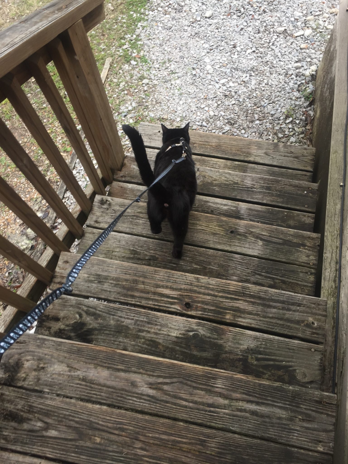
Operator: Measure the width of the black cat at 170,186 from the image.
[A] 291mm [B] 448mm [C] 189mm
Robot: C
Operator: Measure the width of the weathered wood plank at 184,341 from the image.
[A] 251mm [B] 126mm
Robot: B
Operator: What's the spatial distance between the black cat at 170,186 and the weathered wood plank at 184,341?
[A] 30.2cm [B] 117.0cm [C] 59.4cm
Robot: C
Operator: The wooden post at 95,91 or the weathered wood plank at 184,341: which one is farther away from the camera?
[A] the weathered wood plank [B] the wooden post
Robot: B
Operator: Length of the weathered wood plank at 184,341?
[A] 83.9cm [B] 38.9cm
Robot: A
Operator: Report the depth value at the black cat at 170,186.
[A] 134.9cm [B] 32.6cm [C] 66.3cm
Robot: A
